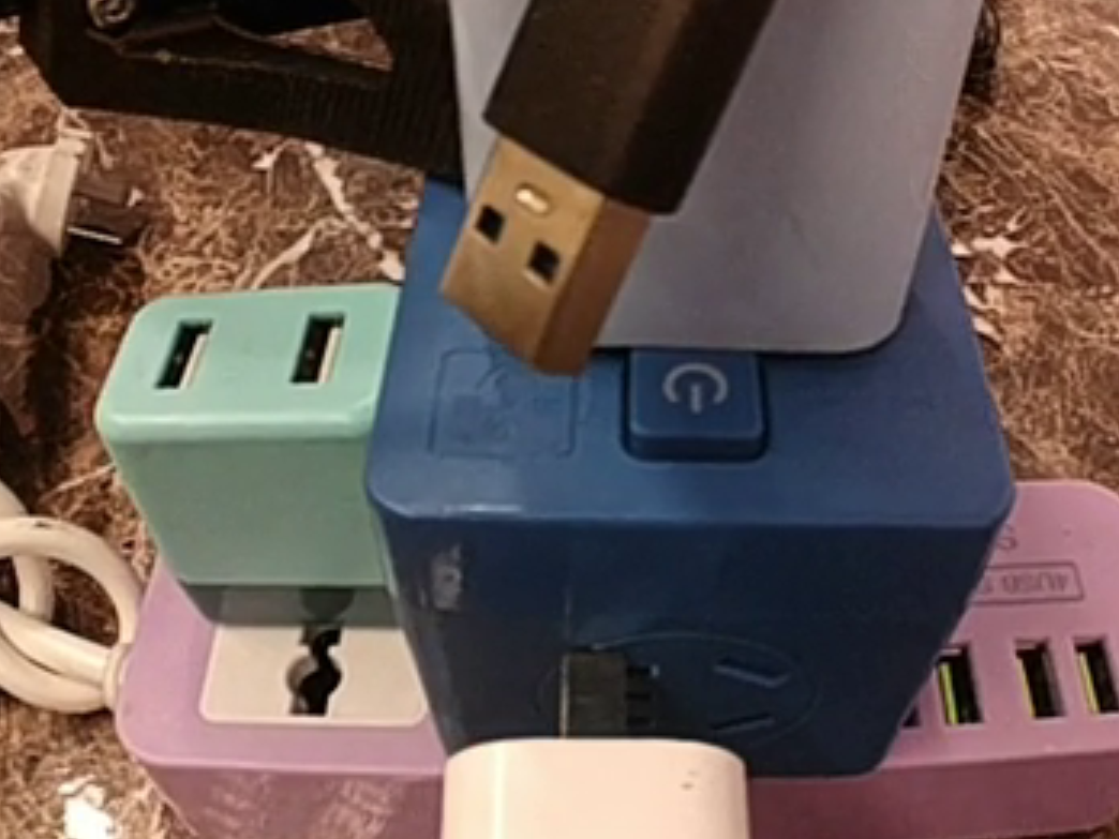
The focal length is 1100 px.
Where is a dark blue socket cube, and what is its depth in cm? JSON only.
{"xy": [757, 525], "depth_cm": 9.1}
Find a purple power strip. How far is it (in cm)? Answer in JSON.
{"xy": [1062, 676], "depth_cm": 14.4}
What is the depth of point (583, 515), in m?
0.091
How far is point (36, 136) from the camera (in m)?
0.315
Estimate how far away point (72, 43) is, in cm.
13.0
